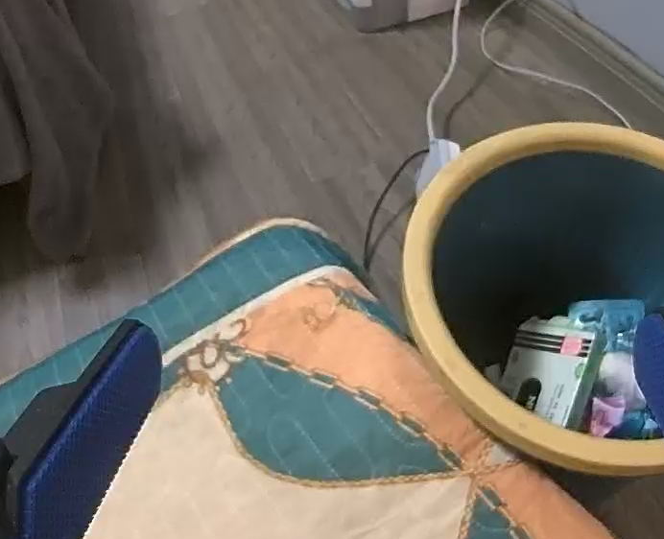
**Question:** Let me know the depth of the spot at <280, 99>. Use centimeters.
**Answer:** 87.8 cm.

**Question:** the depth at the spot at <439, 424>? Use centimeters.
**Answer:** Roughly 30.5 cm.

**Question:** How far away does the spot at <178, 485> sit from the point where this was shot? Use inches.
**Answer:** 12.0 in or so.

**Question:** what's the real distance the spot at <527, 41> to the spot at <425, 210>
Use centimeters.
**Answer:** That's roughly 71.1 cm.

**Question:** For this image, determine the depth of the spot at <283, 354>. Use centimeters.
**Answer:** It's about 34.4 cm away.

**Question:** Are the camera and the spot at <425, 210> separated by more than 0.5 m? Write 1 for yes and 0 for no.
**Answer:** 0

